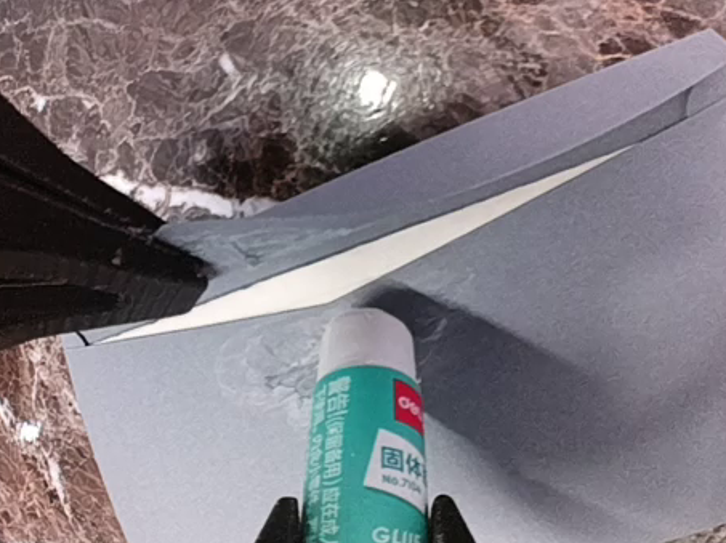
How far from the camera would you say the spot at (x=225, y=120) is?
14.7 cm
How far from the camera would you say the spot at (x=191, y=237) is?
9.6 cm
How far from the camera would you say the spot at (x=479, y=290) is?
12.3 cm
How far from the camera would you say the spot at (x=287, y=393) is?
14.5 cm
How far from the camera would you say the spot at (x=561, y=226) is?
11.5 cm
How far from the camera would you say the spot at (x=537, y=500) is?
12.1 cm
